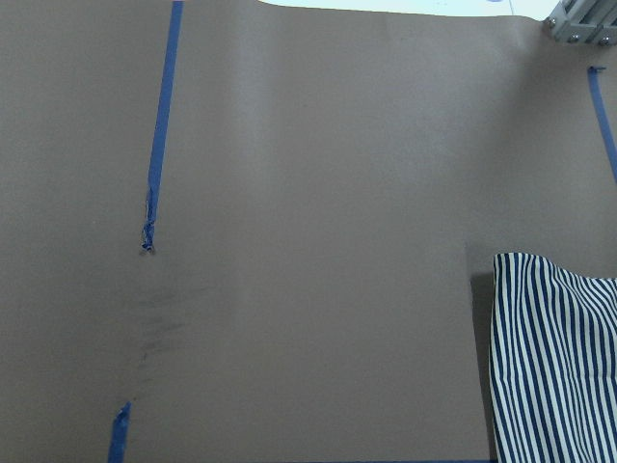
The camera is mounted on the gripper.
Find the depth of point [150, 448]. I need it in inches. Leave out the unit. 11
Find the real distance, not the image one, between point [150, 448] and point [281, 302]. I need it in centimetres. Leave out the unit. 13
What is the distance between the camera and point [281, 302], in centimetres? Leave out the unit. 33
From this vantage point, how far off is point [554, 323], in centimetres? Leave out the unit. 33
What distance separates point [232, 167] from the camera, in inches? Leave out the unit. 14
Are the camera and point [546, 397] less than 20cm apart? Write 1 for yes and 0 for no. 0
